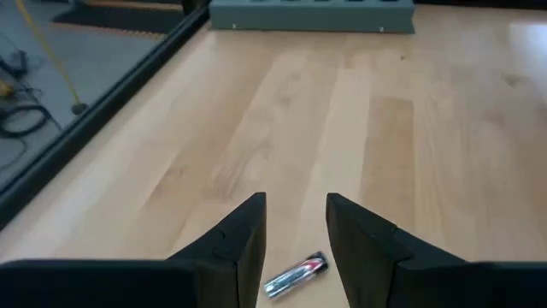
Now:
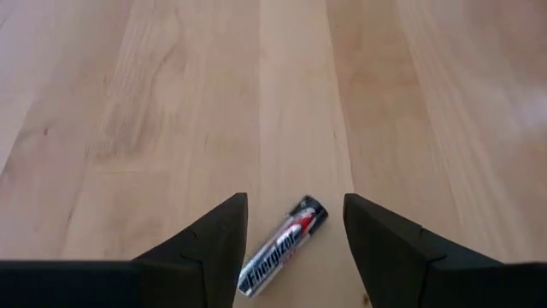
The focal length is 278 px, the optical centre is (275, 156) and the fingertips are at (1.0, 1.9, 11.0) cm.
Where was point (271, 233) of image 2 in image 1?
[292, 267]
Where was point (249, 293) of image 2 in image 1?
[270, 296]
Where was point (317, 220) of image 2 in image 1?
[322, 265]
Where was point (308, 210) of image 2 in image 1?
[318, 259]
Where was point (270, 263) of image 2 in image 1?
[286, 282]
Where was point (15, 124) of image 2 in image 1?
[165, 164]
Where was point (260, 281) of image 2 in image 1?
[277, 292]
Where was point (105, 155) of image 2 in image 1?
[210, 196]
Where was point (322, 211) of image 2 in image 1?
[326, 262]
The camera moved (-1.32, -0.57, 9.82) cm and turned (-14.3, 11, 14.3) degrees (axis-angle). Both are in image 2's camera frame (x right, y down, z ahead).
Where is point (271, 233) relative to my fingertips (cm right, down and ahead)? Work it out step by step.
In image 1: (292, 267)
Lens distortion: small
Without the rotation = (292, 267) rotated by (14.3, -11, -14.3) degrees = (256, 192)
Disparity in y = 192 - 233 = -41 px
Pixels from centre = 192 - 156 = 36 px
Depth = (focal length * move down - pixels from centre * move ahead) / disparity = (278 * (-0.57) - 36 * 9.82) / (-41) = (-158.46 - 353.52) / (-41) = -511.98 / (-41) = 12.5 cm
Right of the camera = (x - centre x) * depth / focal length = (271 - 275) * 12.5 / 278 = -0.2 cm
Down from the camera = (y - centre y) * depth / focal length = (233 - 156) * 12.5 / 278 = 3.5 cm
Offset = (right, down, depth) - fingertips = (-0.2, 3.5, 12.5) - (1.0, 1.9, 11.0) = (-1.2, 1.6, 1.5) cm
If I closed now, would that point be between the fingertips? no
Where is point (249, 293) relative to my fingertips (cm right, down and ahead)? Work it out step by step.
In image 1: (270, 296)
Lens distortion: small
Without the rotation = (270, 296) rotated by (14.3, -11, -14.3) degrees = (243, 222)
Disparity in y = 222 - 293 = -71 px
Pixels from centre = 222 - 156 = 66 px
Depth = (focal length * move down - pixels from centre * move ahead) / disparity = (278 * (-0.57) - 66 * 9.82) / (-71) = (-158.46 - 648.12) / (-71) = -806.58 / (-71) = 11.4 cm
Right of the camera = (x - centre x) * depth / focal length = (249 - 275) * 11.4 / 278 = -1.1 cm
Down from the camera = (y - centre y) * depth / focal length = (293 - 156) * 11.4 / 278 = 5.6 cm
Offset = (right, down, depth) - fingertips = (-1.1, 5.6, 11.4) - (1.0, 1.9, 11.0) = (-2.1, 3.7, 0.4) cm
If I closed now, would that point be between the fingertips? no
